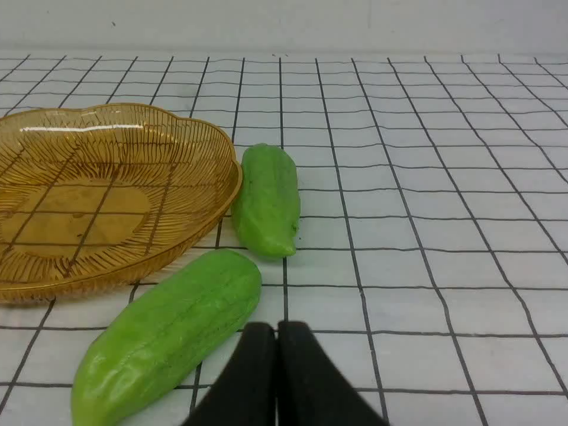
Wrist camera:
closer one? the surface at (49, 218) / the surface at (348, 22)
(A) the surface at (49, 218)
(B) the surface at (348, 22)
A

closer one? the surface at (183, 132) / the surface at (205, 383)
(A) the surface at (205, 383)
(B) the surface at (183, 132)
A

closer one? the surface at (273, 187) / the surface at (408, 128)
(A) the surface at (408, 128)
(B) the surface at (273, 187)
B

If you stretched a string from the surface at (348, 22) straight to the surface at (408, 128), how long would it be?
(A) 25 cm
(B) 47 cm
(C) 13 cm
A

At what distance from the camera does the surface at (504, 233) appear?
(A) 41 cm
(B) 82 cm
A

